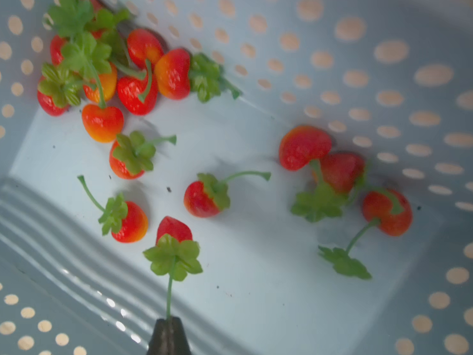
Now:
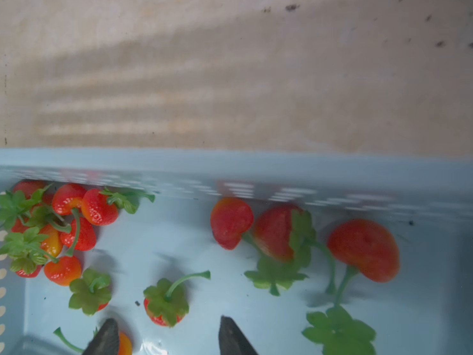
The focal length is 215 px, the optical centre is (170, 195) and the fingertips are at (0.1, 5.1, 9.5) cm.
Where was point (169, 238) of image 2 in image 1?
[230, 142]
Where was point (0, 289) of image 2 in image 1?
[9, 107]
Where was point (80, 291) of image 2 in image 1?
[126, 147]
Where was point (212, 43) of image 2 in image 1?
out of view
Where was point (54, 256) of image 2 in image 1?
[102, 100]
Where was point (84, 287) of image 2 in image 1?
[129, 146]
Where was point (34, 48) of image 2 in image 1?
out of view
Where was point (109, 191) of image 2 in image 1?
[196, 65]
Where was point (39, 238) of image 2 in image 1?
[102, 67]
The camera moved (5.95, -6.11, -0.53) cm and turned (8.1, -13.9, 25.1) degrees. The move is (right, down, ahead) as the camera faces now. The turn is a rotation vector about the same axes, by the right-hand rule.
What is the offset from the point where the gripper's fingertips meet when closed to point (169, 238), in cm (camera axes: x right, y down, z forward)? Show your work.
Match in image 1: (230, 142)
Lens distortion: small
Without the rotation = (230, 142) rotated by (-8.1, 13.9, -25.1) degrees = (262, 136)
Parallax in y = 136 − 238 = -102 px
Pixels from centre = 136 − 195 = -59 px
Depth = (focal length × move down − pixels from centre × move ahead) ÷ parallax = (215 × (-6.11) − (-59) × (-0.53)) ÷ (-102) = (-1313.65 − 31.27) ÷ (-102) = -1344.92 ÷ (-102) = 13.2 cm
Right of the camera ≈ 0.0 cm
Down from the camera ≈ 2.4 cm
Offset = (right, down, depth) − fingertips = (0.0, 2.4, 13.2) − (0.1, 5.1, 9.5) = (-0.1, -2.7, 3.7) cm
Between the fingers? no
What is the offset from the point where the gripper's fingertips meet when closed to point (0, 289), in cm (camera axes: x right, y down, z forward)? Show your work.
Match in image 1: (9, 107)
Lens distortion: small, but non-square pixels can throw off triangulation
Depth ≈ 17.1 cm
Right of the camera ≈ -13.6 cm
Down from the camera ≈ 7.0 cm
Offset = (right, down, depth) − fingertips = (-13.6, 7.0, 17.1) − (0.1, 5.1, 9.5) = (-13.7, 1.9, 7.6) cm
Between the fingers? no
